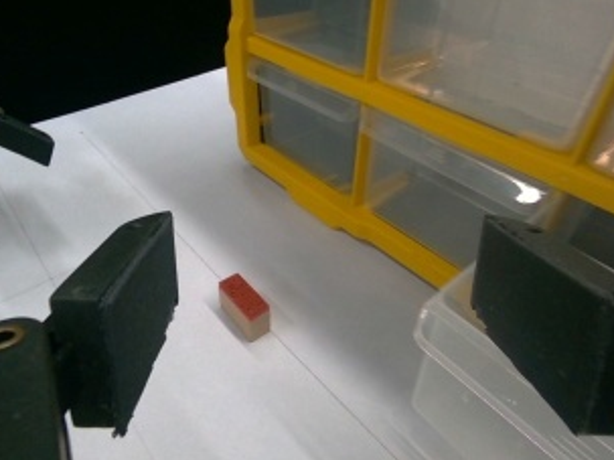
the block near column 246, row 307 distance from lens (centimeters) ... 26.0
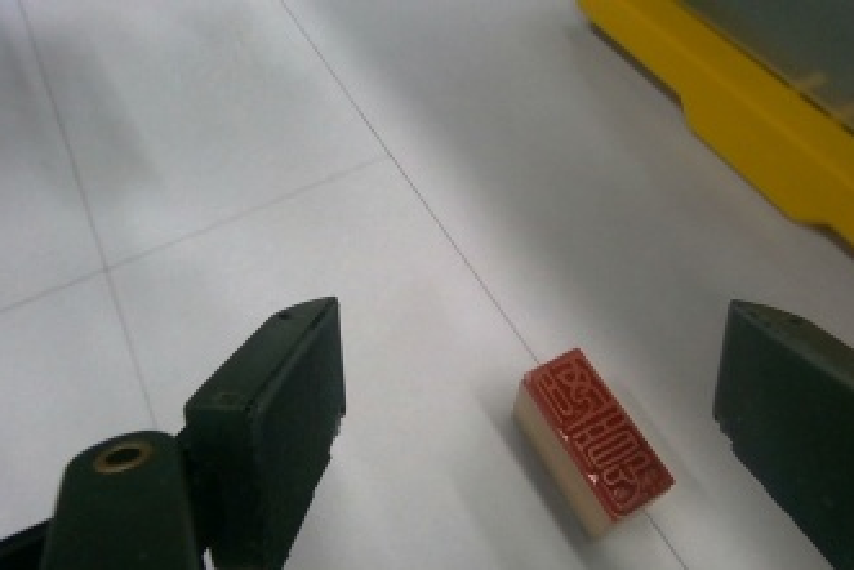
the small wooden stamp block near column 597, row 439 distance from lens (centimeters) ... 11.5
